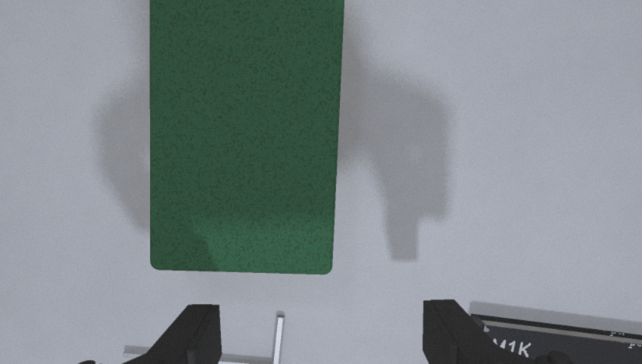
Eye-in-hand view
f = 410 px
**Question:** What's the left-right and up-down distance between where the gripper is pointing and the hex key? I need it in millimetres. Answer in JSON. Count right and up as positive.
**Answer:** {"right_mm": -35, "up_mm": -32}

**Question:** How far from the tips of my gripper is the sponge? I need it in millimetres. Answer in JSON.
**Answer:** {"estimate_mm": 71}

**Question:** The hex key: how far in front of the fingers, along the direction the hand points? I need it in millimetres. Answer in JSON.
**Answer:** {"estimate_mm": 32}

